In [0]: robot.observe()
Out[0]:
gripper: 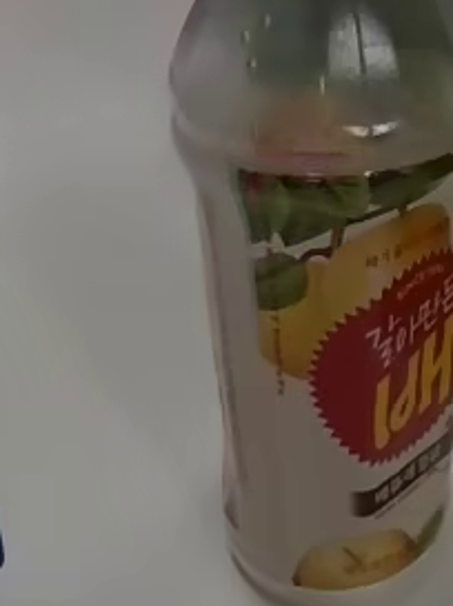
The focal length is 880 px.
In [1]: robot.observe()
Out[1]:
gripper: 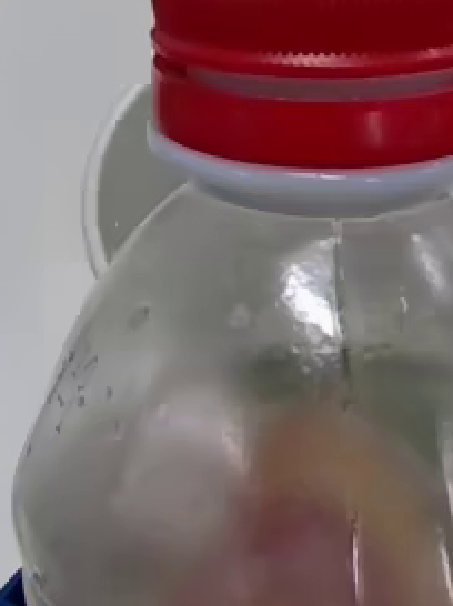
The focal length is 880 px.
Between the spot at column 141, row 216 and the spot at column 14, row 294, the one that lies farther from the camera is the spot at column 14, row 294.
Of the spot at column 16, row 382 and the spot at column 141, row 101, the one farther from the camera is the spot at column 16, row 382.
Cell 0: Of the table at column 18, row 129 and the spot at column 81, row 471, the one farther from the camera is the table at column 18, row 129.
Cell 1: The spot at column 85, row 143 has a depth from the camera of 649 millimetres.
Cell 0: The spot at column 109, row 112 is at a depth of 534 millimetres.
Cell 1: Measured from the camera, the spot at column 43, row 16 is 717 millimetres away.
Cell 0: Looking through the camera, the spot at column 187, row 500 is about 286 millimetres away.
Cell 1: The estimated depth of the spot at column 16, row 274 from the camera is 593 millimetres.
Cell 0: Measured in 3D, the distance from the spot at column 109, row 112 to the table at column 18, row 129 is 54 millimetres.
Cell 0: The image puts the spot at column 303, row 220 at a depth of 171 millimetres.
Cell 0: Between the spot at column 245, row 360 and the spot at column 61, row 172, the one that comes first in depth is the spot at column 245, row 360.
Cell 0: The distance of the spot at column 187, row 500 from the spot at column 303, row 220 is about 142 millimetres.
